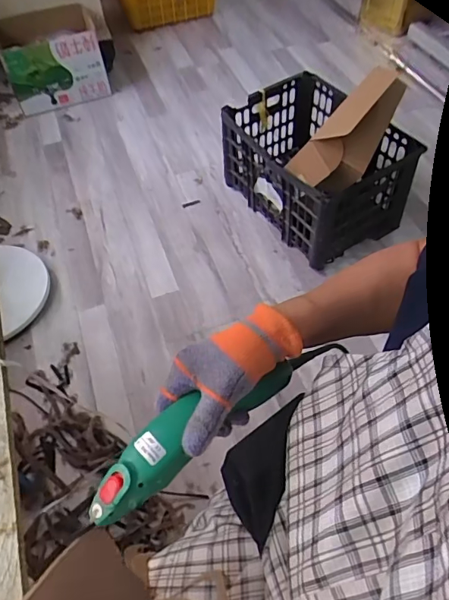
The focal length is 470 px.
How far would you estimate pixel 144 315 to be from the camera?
1317mm

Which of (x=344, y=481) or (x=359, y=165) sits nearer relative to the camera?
(x=344, y=481)

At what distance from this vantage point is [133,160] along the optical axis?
1695mm

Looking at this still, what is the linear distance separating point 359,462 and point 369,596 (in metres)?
0.072

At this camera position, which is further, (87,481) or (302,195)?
(302,195)

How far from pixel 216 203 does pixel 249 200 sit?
0.381 ft

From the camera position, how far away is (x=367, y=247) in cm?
140.6

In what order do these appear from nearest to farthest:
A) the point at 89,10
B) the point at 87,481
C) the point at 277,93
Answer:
1. the point at 87,481
2. the point at 277,93
3. the point at 89,10

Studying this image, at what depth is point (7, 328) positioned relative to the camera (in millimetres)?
1275

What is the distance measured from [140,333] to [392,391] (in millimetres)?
1036

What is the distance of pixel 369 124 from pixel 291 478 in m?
0.954

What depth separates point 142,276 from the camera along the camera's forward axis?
4.557ft

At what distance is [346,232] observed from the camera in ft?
4.298

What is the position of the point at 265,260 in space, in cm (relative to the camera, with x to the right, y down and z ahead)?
(11.9, -11.7, 138.4)

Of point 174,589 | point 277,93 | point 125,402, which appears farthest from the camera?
point 277,93

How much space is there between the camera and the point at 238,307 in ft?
4.249

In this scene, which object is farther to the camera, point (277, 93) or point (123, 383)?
point (277, 93)

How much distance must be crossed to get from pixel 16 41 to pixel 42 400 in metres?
1.627

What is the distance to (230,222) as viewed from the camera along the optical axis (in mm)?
1486

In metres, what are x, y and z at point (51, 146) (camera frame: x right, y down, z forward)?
(-0.666, -0.592, 1.817)

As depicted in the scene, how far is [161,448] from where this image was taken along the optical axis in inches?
14.62

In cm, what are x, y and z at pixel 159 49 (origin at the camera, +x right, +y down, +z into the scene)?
(-31.5, -121.3, 228.6)

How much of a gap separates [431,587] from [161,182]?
152.3cm
